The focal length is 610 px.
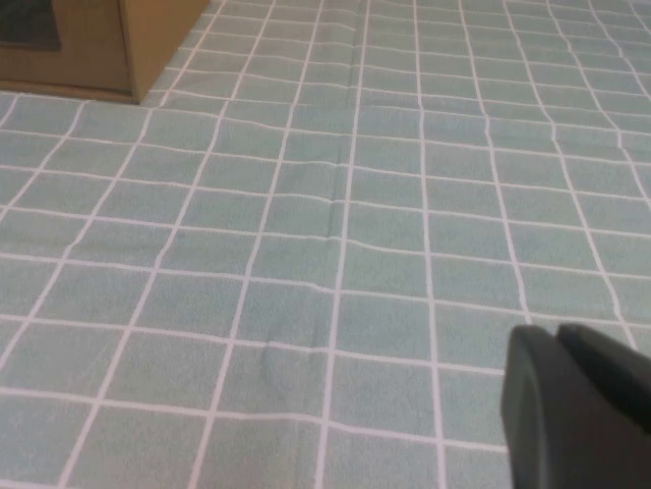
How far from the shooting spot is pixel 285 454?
244 millimetres

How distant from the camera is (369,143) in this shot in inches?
16.73

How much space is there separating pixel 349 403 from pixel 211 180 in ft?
0.59

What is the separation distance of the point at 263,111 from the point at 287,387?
243mm

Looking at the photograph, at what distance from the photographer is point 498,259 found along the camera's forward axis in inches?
13.47

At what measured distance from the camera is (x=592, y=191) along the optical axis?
39.8 cm

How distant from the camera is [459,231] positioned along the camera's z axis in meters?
0.36

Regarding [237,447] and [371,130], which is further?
[371,130]

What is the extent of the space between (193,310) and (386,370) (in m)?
0.10

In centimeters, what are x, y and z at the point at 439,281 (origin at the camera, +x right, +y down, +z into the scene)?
(6.5, 1.6, 32.6)

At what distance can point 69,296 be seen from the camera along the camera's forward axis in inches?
11.87

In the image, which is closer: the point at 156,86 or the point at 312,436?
the point at 312,436

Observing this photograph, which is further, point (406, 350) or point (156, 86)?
point (156, 86)

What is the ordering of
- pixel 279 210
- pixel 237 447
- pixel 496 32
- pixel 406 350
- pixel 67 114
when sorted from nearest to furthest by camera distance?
pixel 237 447 < pixel 406 350 < pixel 279 210 < pixel 67 114 < pixel 496 32

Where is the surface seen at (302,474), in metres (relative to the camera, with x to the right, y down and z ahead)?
(-0.006, 0.086, 0.238)

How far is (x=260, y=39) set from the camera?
0.54 m

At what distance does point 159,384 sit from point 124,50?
0.819ft

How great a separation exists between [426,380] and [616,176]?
23.0cm

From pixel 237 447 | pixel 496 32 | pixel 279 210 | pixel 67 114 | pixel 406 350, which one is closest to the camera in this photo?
pixel 237 447

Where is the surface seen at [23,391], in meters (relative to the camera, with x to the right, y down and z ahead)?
(-0.123, 0.059, 0.260)

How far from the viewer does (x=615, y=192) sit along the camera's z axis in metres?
0.40

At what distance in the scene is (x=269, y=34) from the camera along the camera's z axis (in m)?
0.55

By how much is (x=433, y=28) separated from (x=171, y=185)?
342mm
